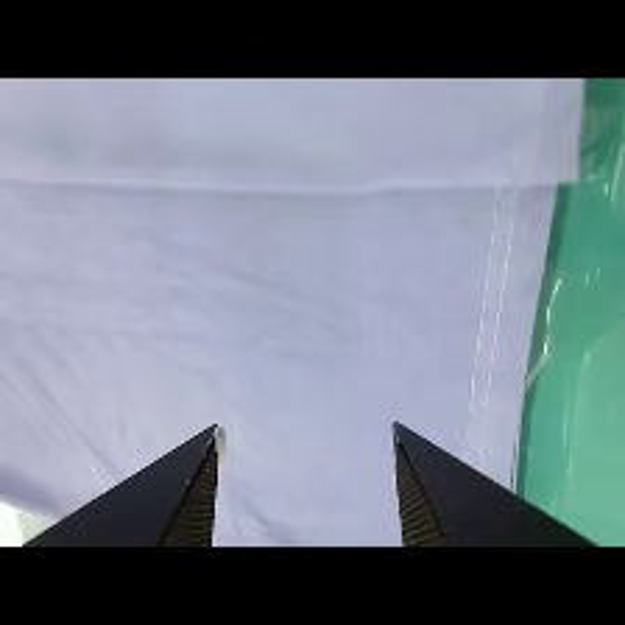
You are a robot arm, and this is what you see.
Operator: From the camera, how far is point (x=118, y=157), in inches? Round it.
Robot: 13 in
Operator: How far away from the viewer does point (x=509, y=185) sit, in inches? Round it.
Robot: 11 in
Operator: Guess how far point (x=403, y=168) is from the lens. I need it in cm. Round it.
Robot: 28 cm
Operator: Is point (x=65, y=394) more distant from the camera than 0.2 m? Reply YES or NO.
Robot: YES
